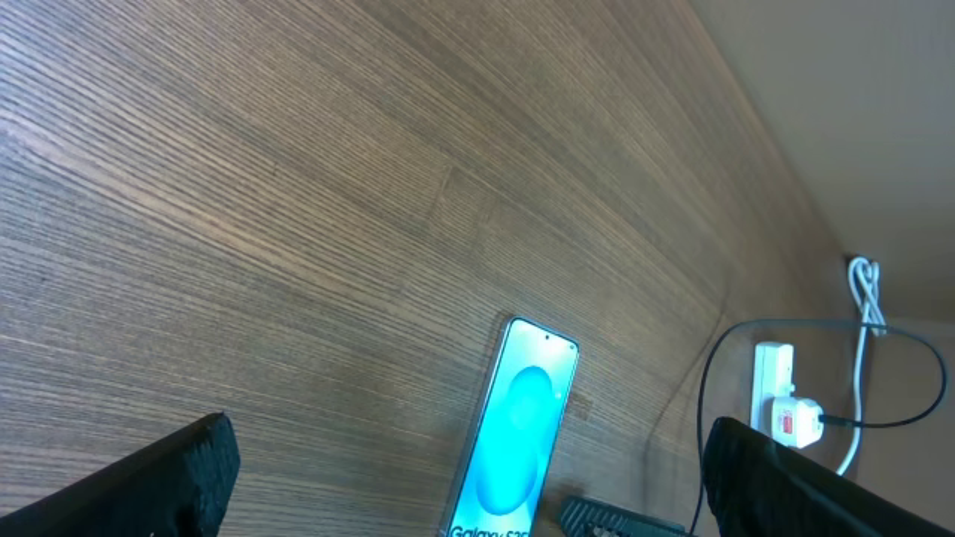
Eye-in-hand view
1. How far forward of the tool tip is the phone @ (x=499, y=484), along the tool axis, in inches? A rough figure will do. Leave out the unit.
5
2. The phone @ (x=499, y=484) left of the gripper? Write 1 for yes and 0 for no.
0
